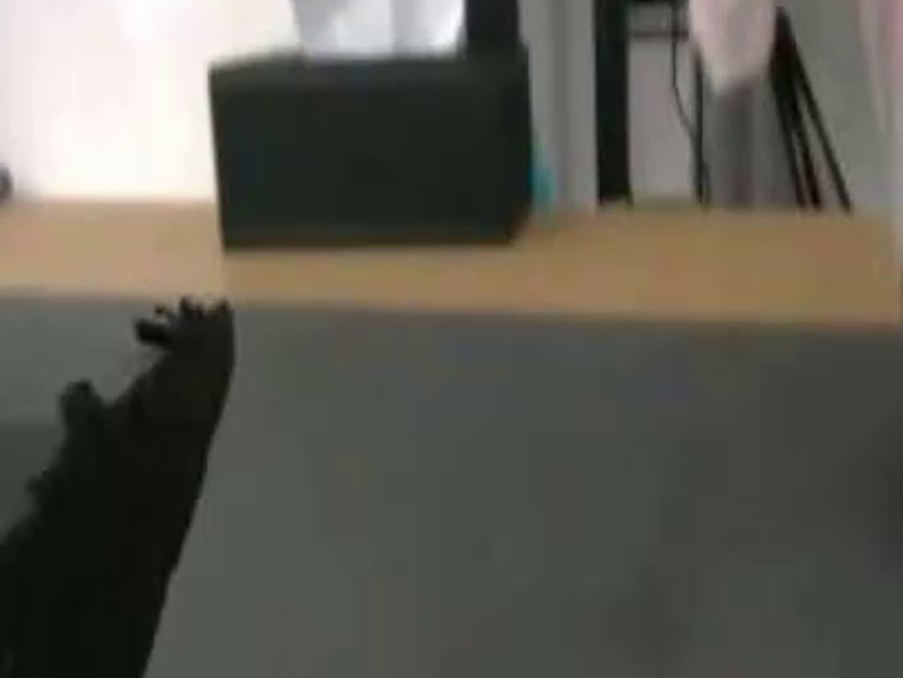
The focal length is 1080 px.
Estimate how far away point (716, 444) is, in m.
0.430
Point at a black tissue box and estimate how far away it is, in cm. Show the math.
Location: (400, 148)
Edges: (217, 155), (531, 142)
Size in the image = √((531 - 217)² + (155 - 142)²) = 314 px
True size ≈ 21.3 cm
Depth = focal length × true size / size in the image = 1080 × 21.3 / 314 = 73.3 cm
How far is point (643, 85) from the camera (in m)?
1.792
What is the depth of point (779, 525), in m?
0.369
